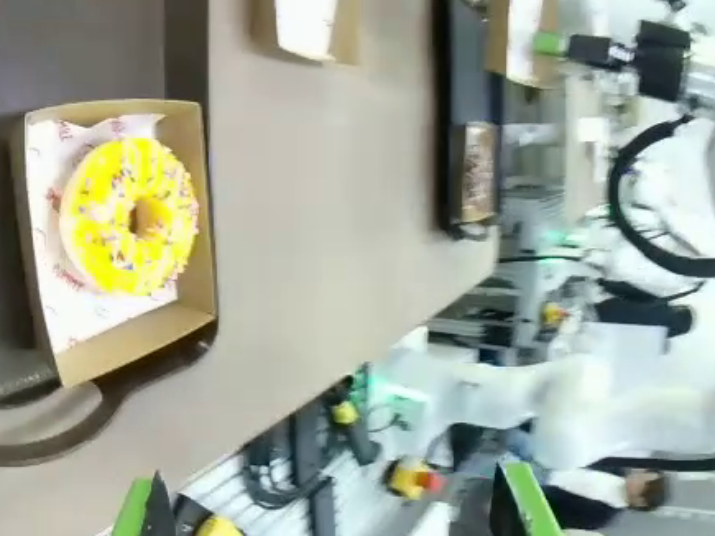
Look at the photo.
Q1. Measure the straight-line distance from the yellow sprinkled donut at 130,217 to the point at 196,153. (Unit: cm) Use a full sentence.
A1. The estimated distance from the point at 196,153 to the yellow sprinkled donut at 130,217 is 6.0 centimeters.

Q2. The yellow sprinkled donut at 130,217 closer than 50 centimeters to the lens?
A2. yep

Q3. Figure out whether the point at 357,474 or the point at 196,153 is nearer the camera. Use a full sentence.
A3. Looking at the point at 196,153 and the point at 357,474, what sits nearer the lens is the point at 196,153.

